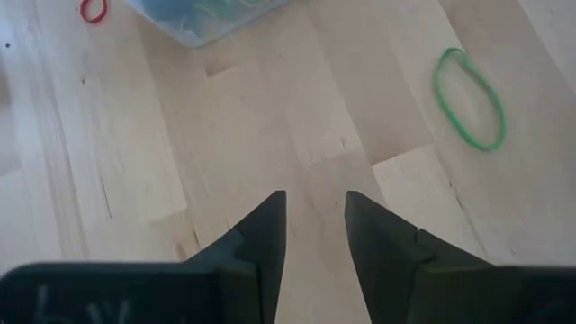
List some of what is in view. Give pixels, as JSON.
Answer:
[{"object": "green band", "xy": [468, 100]}]

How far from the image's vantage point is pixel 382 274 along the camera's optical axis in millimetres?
75

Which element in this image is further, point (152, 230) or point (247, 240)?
point (152, 230)

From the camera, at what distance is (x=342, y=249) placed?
20.4cm

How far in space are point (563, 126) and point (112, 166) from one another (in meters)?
0.334

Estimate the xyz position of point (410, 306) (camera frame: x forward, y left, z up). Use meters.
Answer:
(0.062, -0.026, -0.031)

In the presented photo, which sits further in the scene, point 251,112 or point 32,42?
point 32,42

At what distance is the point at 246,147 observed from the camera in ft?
0.743

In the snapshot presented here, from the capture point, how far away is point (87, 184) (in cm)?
24.3

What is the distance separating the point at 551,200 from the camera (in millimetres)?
187

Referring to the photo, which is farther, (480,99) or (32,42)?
(32,42)

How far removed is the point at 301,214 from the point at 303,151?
4.6 cm

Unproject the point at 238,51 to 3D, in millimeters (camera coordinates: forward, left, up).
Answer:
(240, 40, 90)

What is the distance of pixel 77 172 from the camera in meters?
0.246

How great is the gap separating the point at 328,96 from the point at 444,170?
0.318 ft

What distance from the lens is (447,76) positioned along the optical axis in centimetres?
21.0

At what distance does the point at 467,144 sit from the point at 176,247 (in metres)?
0.224

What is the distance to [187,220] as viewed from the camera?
225mm
